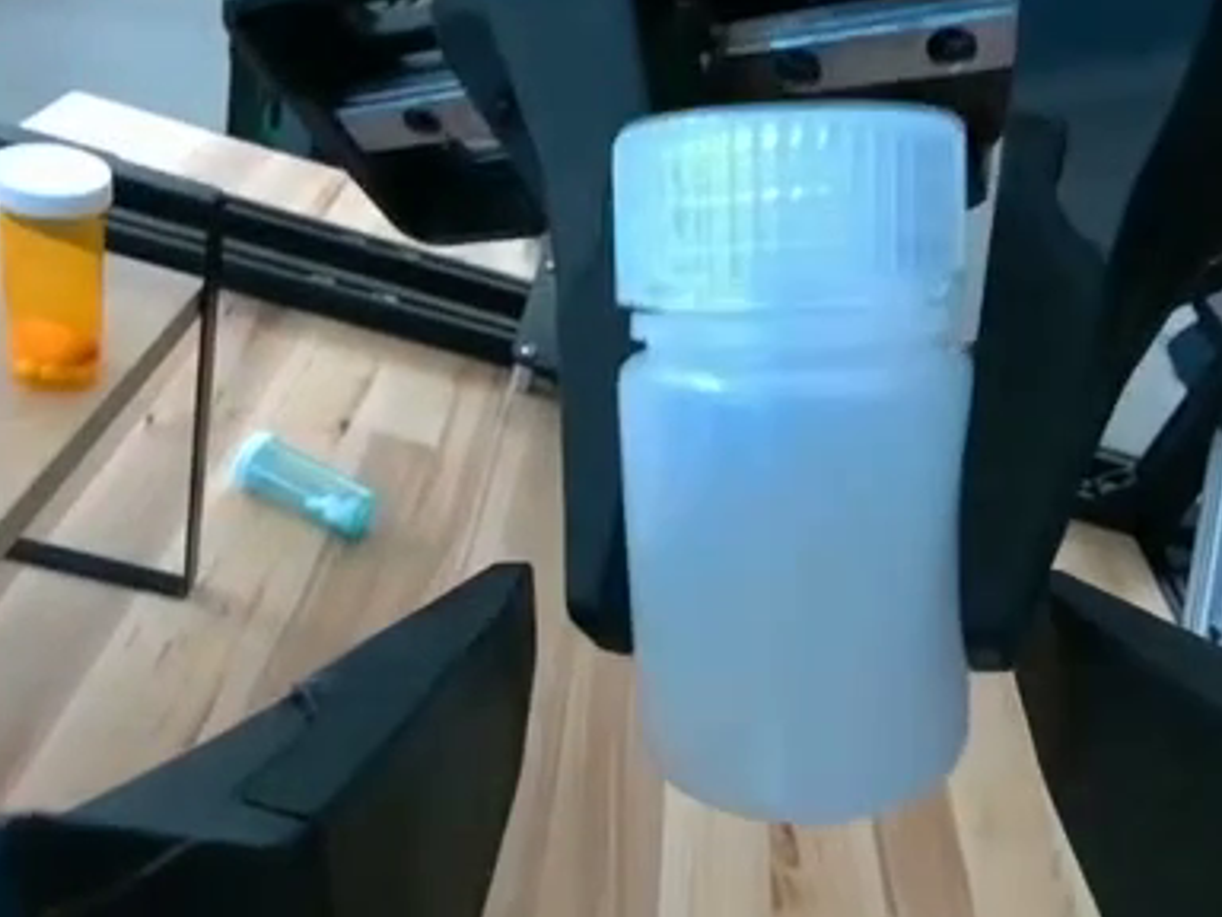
- the white cap located at (790, 202) maximum length (millimetres): 31
- width across the white cap located at (790, 202) (millimetres): 16
